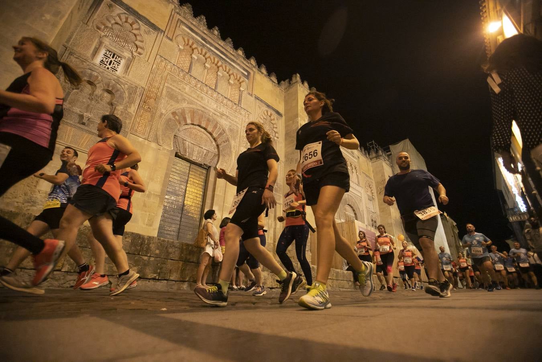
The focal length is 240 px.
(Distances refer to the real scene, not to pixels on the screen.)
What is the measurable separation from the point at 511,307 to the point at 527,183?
1.47 metres

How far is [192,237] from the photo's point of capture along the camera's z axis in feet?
26.4

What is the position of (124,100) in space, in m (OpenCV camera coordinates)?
(-4.31, -2.37, 7.10)

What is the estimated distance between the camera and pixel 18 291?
2.00 m

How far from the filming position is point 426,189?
340 centimetres

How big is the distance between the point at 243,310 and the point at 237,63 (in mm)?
11352

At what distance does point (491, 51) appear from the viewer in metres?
6.05

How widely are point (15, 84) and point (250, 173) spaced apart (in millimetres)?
1930

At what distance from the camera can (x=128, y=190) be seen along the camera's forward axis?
3.29 m

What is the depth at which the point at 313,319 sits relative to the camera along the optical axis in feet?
3.67

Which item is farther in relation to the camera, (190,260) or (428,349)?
(190,260)

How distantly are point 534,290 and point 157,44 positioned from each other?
1313 centimetres

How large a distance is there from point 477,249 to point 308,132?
6.90 m

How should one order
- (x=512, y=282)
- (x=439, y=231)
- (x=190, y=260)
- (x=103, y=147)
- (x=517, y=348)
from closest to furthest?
(x=517, y=348)
(x=103, y=147)
(x=190, y=260)
(x=512, y=282)
(x=439, y=231)

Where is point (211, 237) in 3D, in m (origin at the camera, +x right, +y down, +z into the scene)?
(-1.09, 1.04, 4.45)

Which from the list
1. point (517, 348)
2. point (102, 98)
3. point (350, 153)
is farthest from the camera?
point (350, 153)

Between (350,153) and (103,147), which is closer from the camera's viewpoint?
(103,147)

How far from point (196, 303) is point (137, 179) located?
6.59ft

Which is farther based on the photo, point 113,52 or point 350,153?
point 350,153

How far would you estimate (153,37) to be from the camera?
8.30 metres

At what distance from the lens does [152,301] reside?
202 centimetres

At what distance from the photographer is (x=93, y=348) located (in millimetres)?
587

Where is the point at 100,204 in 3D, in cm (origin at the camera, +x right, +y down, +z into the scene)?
(-163, 23, 229)
